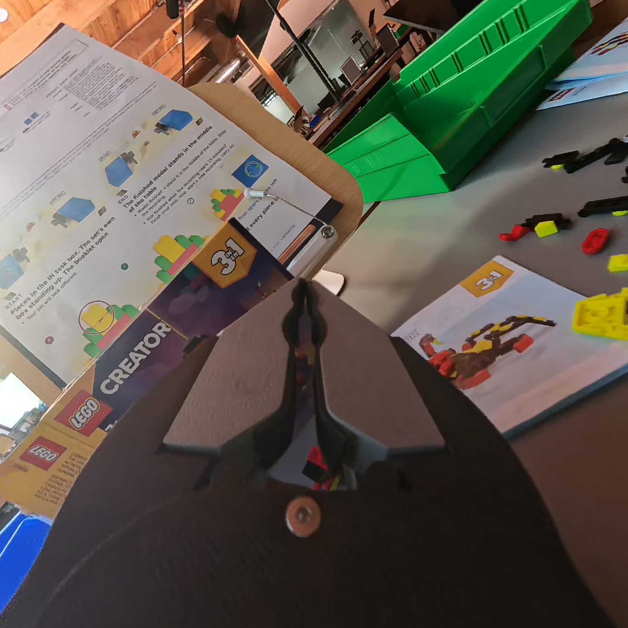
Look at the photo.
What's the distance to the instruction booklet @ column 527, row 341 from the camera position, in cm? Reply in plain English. It's 15.1 centimetres away.
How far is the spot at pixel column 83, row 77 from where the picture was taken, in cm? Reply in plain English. Roughly 33.0 centimetres.
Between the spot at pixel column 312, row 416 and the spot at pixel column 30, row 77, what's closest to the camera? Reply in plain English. The spot at pixel column 312, row 416 sits closer.
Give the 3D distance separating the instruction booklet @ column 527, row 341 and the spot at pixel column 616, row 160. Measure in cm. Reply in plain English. It comes to 14.0 centimetres.
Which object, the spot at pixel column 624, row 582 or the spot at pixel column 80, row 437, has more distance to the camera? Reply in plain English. The spot at pixel column 80, row 437 lies farther out.
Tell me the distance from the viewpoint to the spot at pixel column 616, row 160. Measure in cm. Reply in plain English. About 18.6 centimetres from the camera.
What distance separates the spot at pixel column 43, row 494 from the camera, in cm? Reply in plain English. 16.3 centimetres.
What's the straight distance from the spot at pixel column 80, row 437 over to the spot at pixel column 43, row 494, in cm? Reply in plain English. roughly 3.6 centimetres
